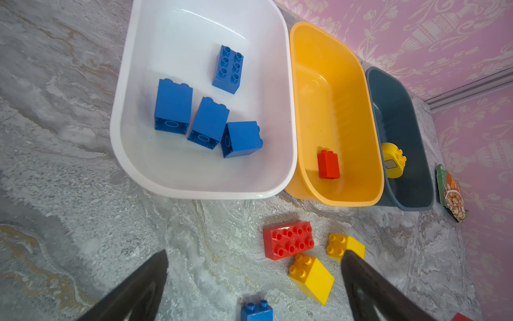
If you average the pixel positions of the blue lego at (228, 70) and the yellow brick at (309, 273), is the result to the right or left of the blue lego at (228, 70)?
Right.
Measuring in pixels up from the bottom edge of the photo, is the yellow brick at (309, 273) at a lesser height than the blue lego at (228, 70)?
Yes.
